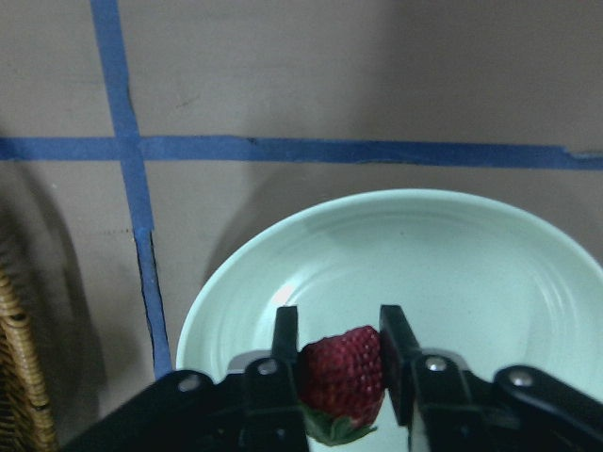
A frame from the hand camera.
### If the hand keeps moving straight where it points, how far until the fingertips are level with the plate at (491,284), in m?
The plate at (491,284): 0.036 m.

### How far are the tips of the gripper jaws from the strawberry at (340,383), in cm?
Around 3.1 cm to the strawberry at (340,383).

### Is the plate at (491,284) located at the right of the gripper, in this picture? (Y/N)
Y

